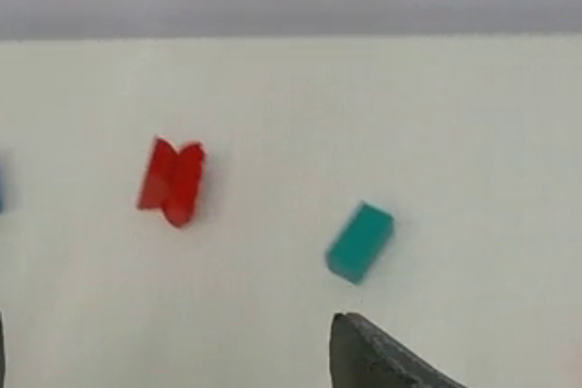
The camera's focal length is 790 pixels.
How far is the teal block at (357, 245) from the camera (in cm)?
56.4
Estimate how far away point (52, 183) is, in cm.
68.1
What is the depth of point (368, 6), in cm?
66.8
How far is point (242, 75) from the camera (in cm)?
68.9
